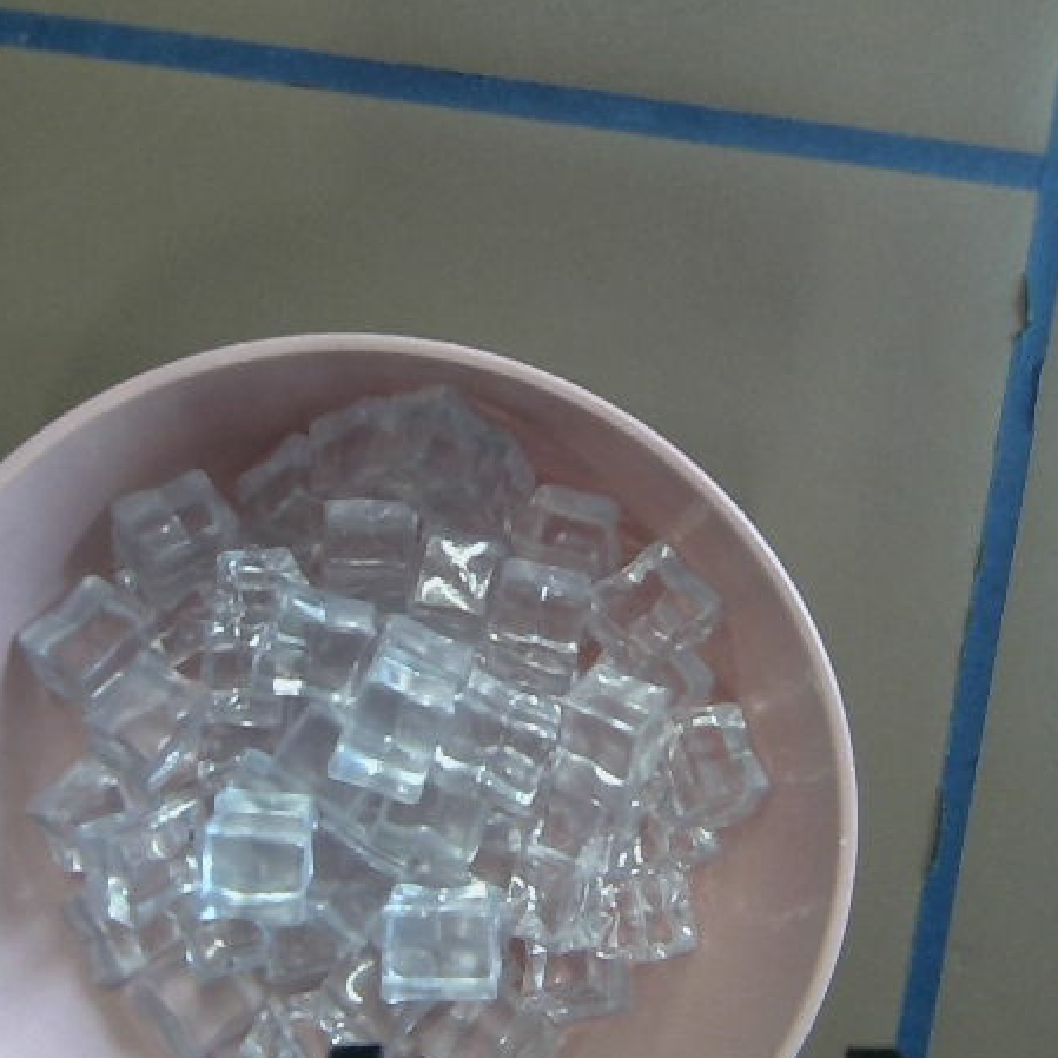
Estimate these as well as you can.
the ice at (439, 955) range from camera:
23.5cm.
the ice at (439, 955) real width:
2.4cm.
